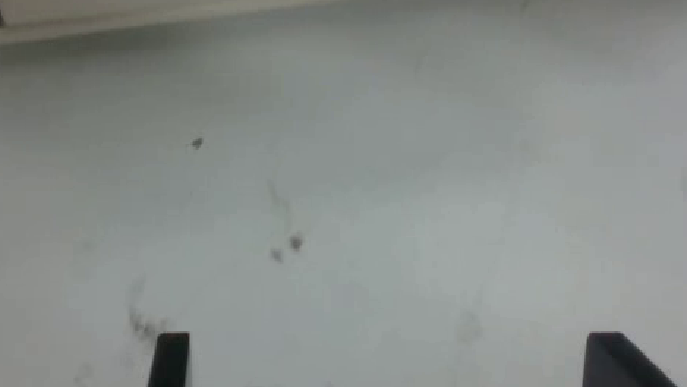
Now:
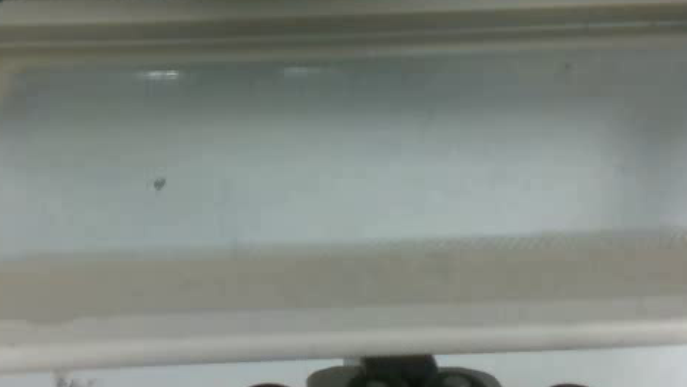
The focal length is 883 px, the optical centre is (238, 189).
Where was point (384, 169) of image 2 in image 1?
[391, 97]
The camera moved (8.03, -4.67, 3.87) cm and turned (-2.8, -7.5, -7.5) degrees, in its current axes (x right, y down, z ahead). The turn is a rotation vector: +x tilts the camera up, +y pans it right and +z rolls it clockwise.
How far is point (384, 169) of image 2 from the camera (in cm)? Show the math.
Match in image 1: (391, 97)
Lens distortion: small
Without the rotation = (391, 97) rotated by (2.8, 7.5, 7.5) degrees = (529, 79)
Parallax in x = 529 - 384 = 145 px
Pixels from centre = 529 - 238 = 291 px
Depth = (focal length × move right - pixels from centre × move ahead) / parallax = (883 × 8.03 - 291 × 3.87) / 145 = (7090.49 - 1126.17) / 145 = 5964.32 / 145 = 41.1 cm
